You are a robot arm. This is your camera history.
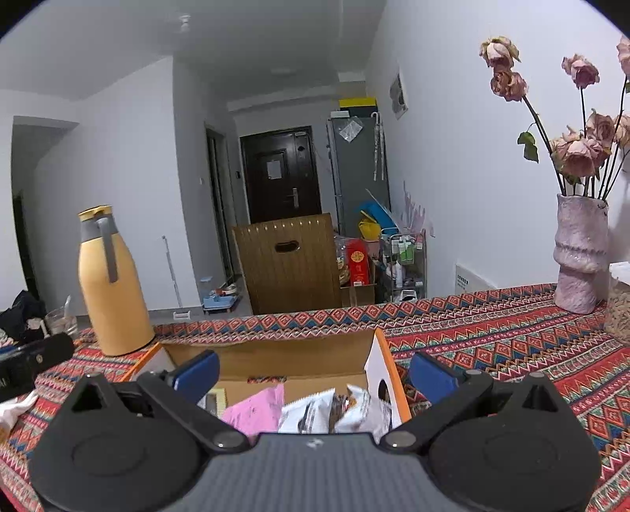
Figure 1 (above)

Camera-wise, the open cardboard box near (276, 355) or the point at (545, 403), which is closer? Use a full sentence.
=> Weighing the open cardboard box near (276, 355) against the point at (545, 403) for camera distance, the nearer is the point at (545, 403).
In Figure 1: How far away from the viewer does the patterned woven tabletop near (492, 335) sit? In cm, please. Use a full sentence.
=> The patterned woven tabletop near (492, 335) is at a depth of 43.0 cm.
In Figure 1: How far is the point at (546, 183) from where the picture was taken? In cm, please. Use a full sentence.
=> Measured from the camera, the point at (546, 183) is 62.7 cm away.
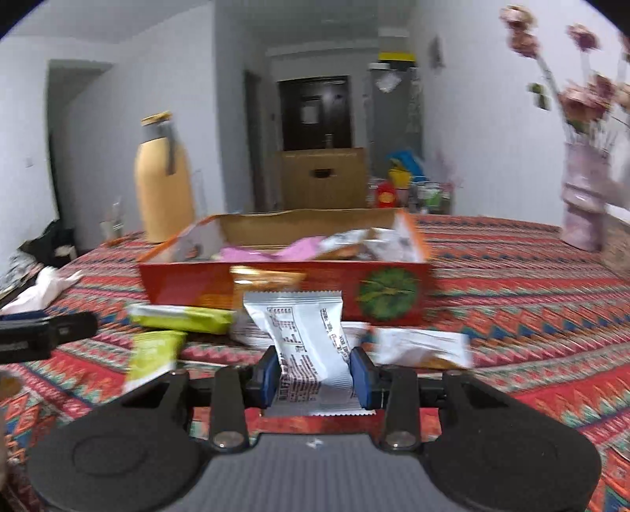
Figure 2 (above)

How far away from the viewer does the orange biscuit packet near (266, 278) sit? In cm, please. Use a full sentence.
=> The camera is separated from the orange biscuit packet near (266, 278) by 25.9 cm.
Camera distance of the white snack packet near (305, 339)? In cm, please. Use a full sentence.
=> The z-distance from the camera to the white snack packet near (305, 339) is 13.5 cm.
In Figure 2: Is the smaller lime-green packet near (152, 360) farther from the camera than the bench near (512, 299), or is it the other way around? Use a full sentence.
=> As for the smaller lime-green packet near (152, 360) and the bench near (512, 299), the farther away is the bench.
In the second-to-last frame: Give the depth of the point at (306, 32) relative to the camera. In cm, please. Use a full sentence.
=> From where the picture was taken, the point at (306, 32) is about 210.3 cm away.
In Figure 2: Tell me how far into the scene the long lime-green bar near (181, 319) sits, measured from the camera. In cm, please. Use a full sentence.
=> In camera coordinates, the long lime-green bar near (181, 319) has a depth of 26.9 cm.
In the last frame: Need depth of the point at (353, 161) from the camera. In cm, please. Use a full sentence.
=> The picture puts the point at (353, 161) at a depth of 116.9 cm.
